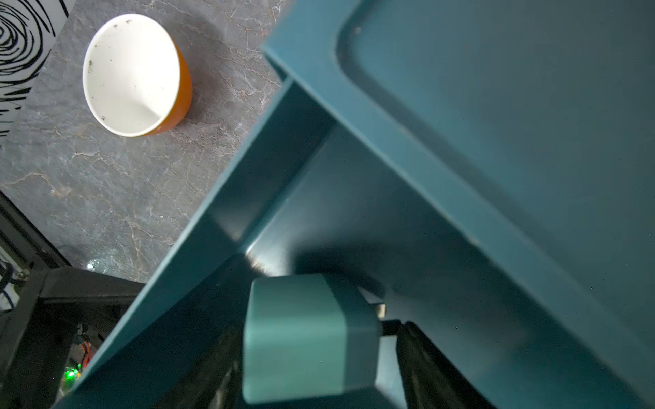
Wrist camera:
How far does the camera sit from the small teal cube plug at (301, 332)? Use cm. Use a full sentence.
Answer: Relative to the camera, the small teal cube plug at (301, 332) sits at a depth of 7.0 centimetres.
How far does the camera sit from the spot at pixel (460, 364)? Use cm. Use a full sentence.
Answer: The camera is separated from the spot at pixel (460, 364) by 10.7 centimetres.
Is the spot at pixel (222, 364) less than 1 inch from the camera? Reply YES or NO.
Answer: NO
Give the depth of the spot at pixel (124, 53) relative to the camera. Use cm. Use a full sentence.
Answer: The estimated depth of the spot at pixel (124, 53) from the camera is 26.1 centimetres.
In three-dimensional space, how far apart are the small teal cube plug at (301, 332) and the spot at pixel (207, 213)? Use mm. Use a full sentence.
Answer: The distance from the small teal cube plug at (301, 332) to the spot at pixel (207, 213) is 43 millimetres.
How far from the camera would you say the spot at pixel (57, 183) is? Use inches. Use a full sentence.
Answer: The spot at pixel (57, 183) lies at roughly 13.0 inches from the camera.
